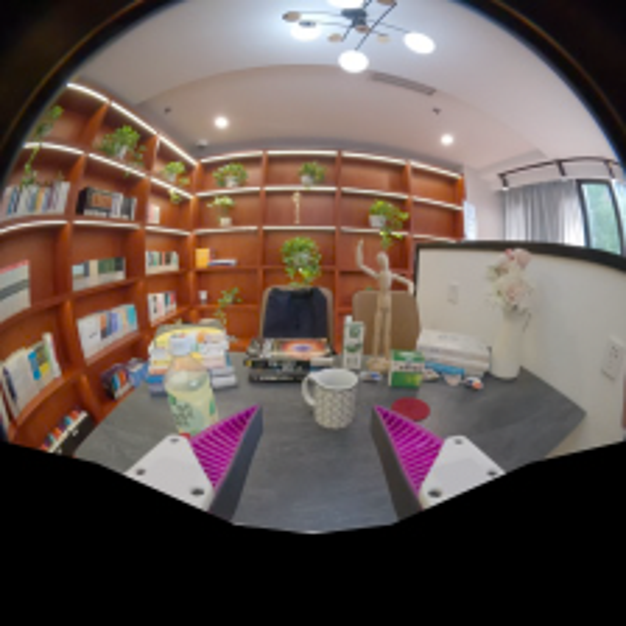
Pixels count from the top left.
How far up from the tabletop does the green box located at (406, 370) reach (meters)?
0.077
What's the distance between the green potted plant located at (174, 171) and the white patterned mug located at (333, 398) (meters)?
2.534
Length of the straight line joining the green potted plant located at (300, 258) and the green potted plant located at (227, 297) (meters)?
0.928
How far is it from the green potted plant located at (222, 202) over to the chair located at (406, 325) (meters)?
2.221
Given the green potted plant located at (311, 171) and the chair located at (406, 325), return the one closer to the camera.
chair
